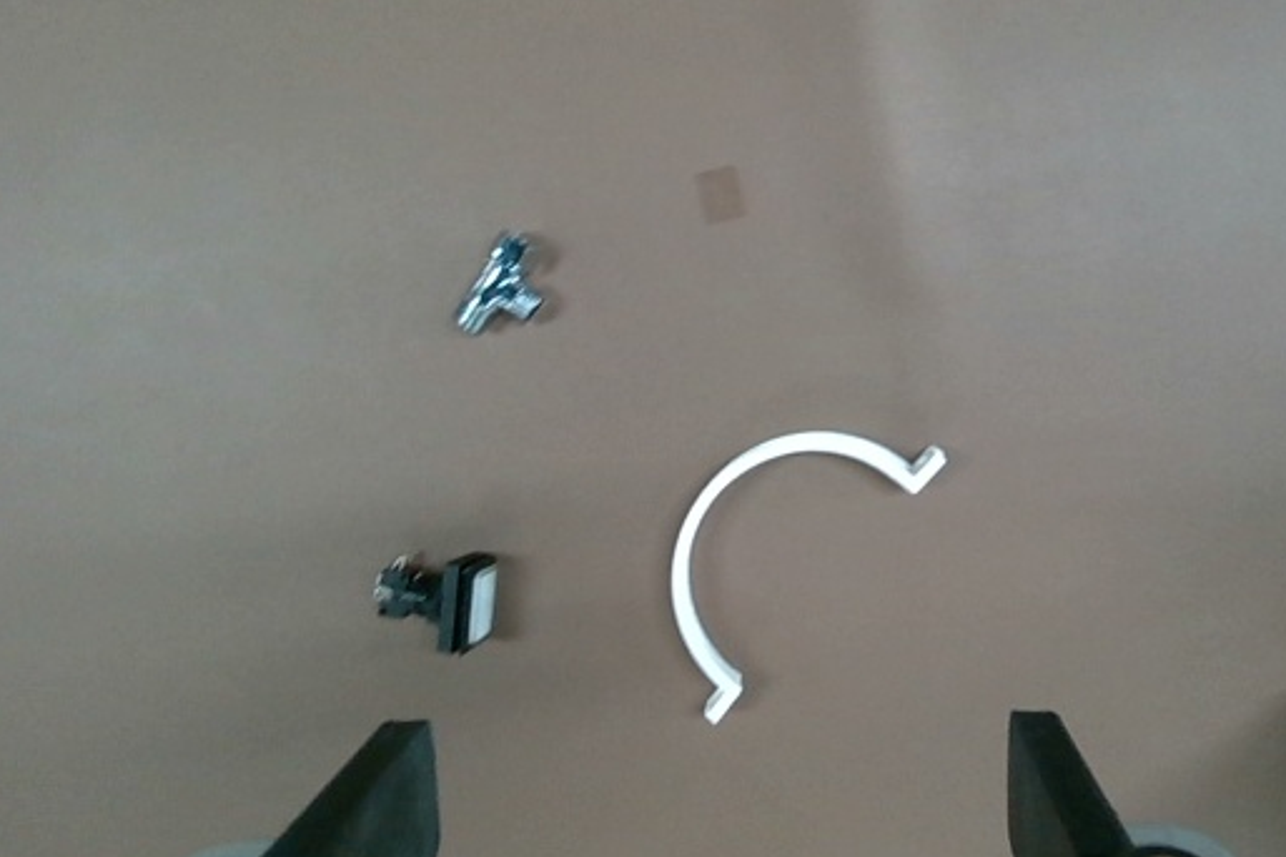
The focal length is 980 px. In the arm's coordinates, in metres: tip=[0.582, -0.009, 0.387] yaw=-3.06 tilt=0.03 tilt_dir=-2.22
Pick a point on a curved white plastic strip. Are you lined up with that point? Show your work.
Curved white plastic strip: at (911, 477)
Spot straight below the gripper: (756, 433)
Error right in the image ≈ 0.087 m
Error up in the image ≈ -0.025 m
Image right, in the arm's axes = (cos(yaw), sin(yaw)) = (cos(-3.06), sin(-3.06)) = (-0.997, -0.082)
Image up, in the arm's axes = (-sin(yaw), cos(yaw)) = (0.082, -0.997)
Move = error right × image right + error up × image up = 0.087 × (-0.997, -0.082) + (-0.025) × (0.082, -0.997) = (-0.089, 0.018) m
New position = tip + move = (0.582, -0.009) + (-0.089, 0.018) = (0.493, 0.009) m
Distance to move = √((-0.089)² + 0.018²) = 0.091 m
Lined up (within 0.02 m)? 0.091 ≥ 0.02, so no
